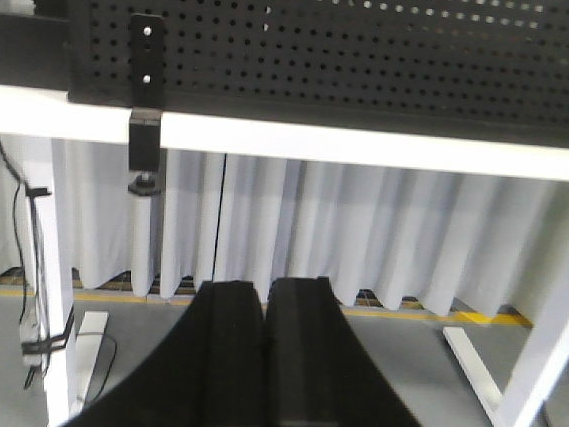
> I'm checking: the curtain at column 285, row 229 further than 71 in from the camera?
No
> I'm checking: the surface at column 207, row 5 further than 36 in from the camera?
No
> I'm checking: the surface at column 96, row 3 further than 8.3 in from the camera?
Yes
